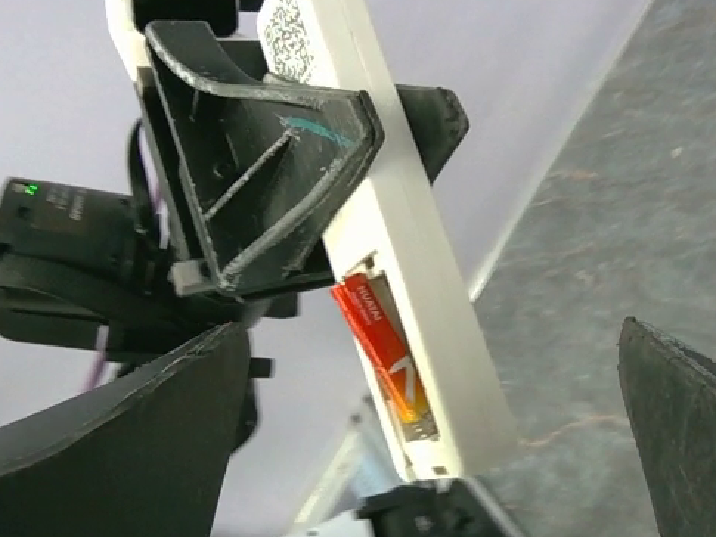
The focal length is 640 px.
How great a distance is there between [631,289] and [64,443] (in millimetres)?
559

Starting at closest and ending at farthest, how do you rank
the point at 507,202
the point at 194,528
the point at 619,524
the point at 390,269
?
the point at 194,528 < the point at 390,269 < the point at 619,524 < the point at 507,202

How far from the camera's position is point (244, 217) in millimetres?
208

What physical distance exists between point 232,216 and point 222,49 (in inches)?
2.48

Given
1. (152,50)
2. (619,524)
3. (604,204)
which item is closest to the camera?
(152,50)

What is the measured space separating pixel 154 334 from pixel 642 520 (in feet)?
1.281

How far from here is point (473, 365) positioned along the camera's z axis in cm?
15.8

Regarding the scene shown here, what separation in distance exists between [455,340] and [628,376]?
4.2 centimetres

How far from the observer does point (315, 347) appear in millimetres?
785

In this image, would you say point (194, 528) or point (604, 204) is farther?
point (604, 204)

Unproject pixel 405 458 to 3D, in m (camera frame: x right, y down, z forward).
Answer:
(0.013, 0.052, 0.175)

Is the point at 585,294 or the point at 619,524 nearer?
the point at 619,524

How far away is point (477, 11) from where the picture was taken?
0.699 m

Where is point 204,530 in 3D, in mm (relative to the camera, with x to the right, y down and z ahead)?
(-29, 51, 128)

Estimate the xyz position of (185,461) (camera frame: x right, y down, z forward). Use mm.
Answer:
(-30, 34, 118)

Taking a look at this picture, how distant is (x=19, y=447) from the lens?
8.5cm

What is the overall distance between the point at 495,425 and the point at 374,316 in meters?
0.043

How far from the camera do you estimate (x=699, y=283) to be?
0.508m

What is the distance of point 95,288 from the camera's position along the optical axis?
0.285 meters

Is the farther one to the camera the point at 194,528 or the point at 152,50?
the point at 152,50

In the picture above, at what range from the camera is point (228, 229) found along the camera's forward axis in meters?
0.209

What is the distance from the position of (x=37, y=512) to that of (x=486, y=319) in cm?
65.8

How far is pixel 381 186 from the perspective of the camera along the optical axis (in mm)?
164
